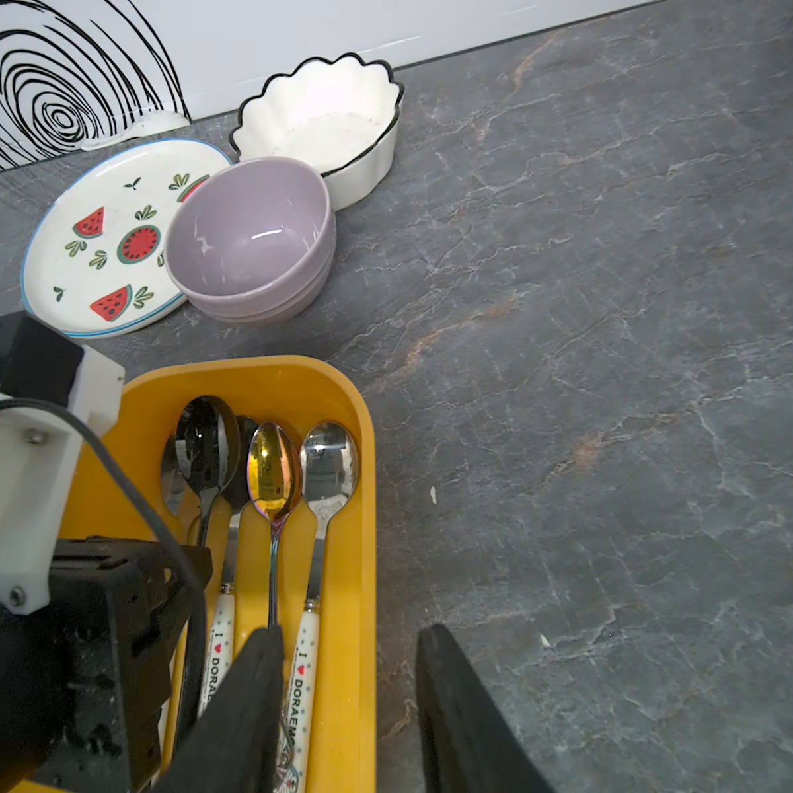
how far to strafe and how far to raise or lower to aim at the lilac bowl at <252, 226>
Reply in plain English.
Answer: The offset is 7.3 cm left and 4.6 cm up.
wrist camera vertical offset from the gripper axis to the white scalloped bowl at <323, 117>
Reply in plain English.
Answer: Jog 11.9 cm up.
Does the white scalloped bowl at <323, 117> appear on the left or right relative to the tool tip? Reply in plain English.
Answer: Left, that's it.
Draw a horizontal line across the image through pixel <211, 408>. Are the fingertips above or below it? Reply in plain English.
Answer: In the image, the fingertips are below pixel <211, 408>.
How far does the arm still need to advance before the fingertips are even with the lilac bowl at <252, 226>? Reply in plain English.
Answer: Still 28.1 cm.
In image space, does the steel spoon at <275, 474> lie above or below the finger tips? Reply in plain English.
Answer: In the frame, the steel spoon at <275, 474> is above the finger tips.
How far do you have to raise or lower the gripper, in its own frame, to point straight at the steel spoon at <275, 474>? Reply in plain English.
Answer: The TCP, moving up or down in the gripper frame to center on the steel spoon at <275, 474>, needs to go 6.4 cm down.
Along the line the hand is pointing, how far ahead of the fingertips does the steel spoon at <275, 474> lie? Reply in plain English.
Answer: 14.6 cm or so.
